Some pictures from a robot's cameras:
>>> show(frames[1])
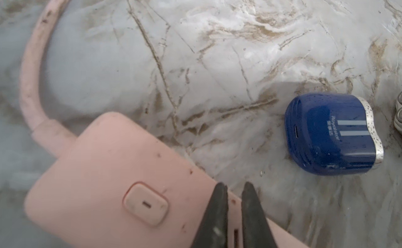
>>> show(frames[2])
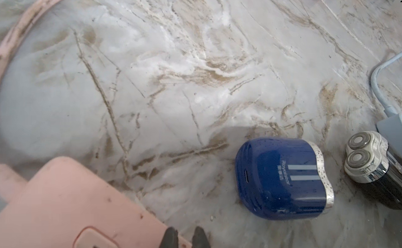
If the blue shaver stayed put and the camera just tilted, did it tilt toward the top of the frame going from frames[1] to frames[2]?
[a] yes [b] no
a
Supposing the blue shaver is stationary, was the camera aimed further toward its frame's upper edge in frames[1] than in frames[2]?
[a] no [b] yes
a
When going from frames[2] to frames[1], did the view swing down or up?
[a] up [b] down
b
